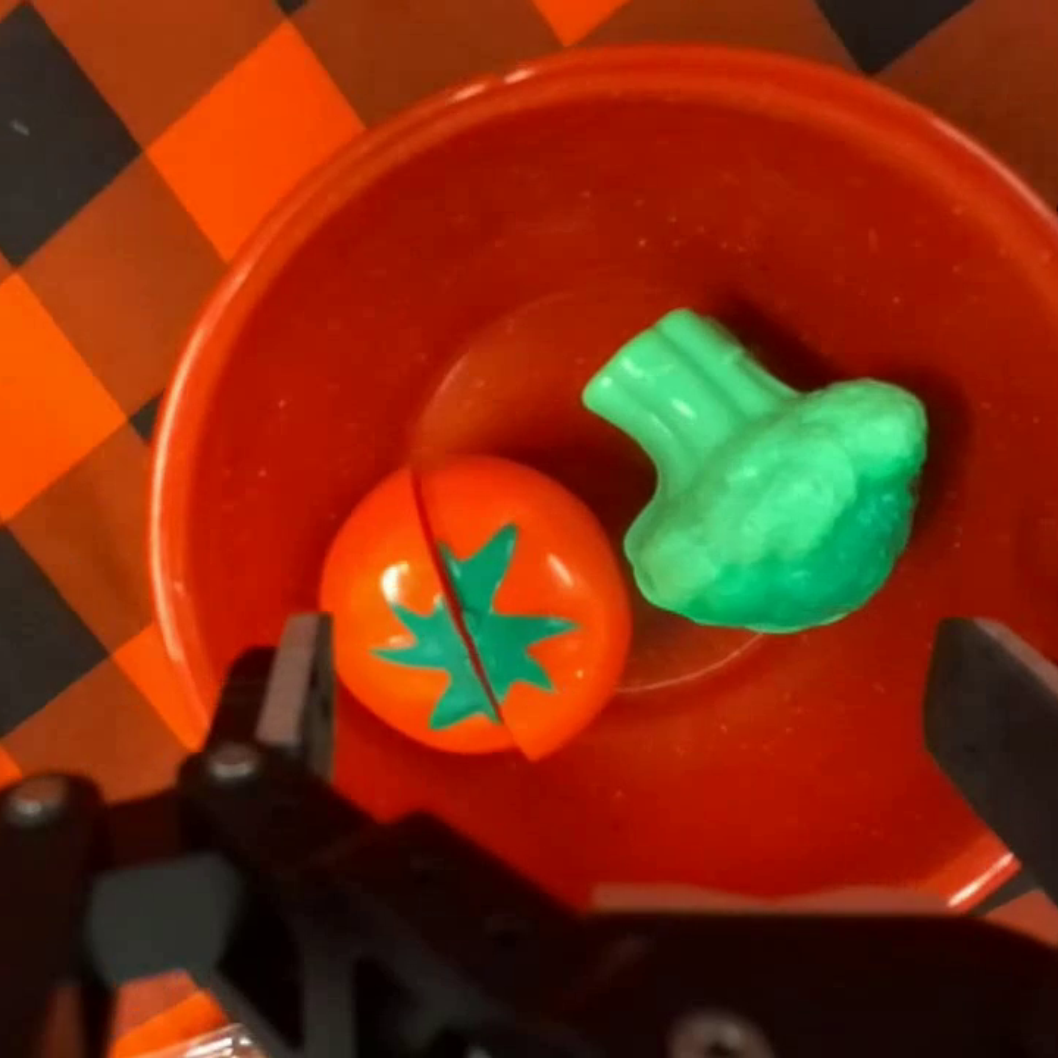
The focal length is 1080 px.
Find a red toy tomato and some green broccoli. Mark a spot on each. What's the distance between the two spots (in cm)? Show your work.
Red toy tomato: pixel (470, 592), depth ≈ 19.5 cm
Green broccoli: pixel (764, 541), depth ≈ 18.0 cm
Gap across the image ≈ 4.9 cm
Depth gap = 19.5 − 18.0 = 1.5 cm
Distance = √(gap across the image² + depth gap²) = √(4.9² + 1.5²) = 5.1 cm
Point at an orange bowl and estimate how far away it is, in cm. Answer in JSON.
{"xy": [620, 185], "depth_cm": 19.0}
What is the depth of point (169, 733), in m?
0.260
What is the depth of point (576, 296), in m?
0.220
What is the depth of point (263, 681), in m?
0.139
